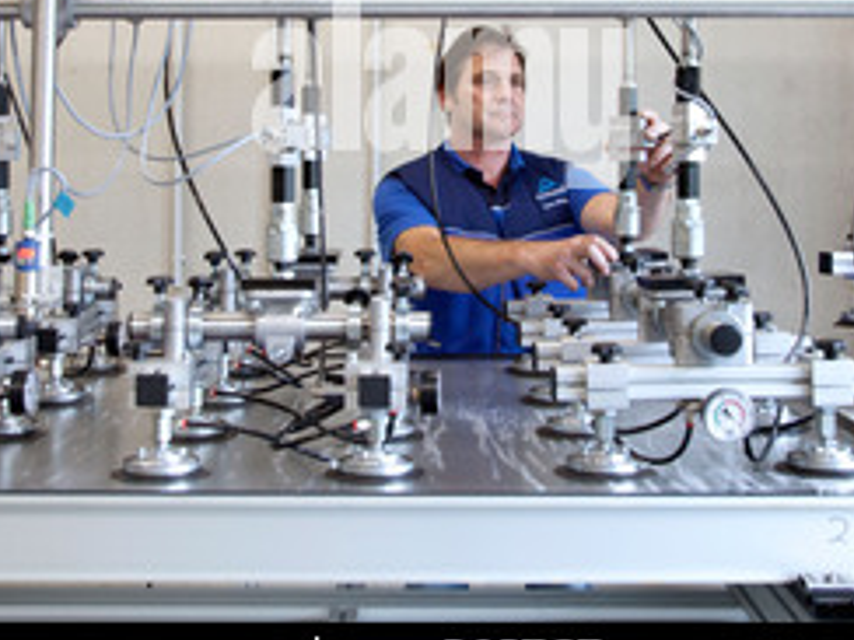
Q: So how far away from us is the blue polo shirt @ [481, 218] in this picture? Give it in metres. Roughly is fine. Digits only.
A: 3.3
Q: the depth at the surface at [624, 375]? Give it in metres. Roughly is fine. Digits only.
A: 2.1
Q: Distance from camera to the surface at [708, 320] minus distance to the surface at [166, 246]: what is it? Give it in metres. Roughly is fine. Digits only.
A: -2.4
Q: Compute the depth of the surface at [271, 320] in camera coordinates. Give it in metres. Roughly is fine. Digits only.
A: 2.2
